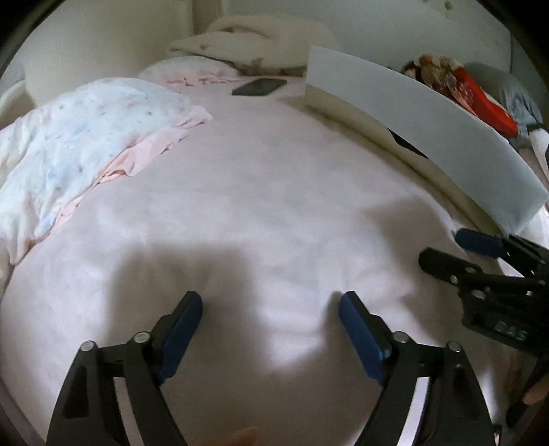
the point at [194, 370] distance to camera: 0.088 metres
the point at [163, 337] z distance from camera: 0.068 metres
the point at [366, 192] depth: 0.169 metres
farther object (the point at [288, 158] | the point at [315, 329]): the point at [288, 158]
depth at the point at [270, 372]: 0.089 metres
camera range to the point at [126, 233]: 0.142 metres
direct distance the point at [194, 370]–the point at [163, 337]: 0.035 metres
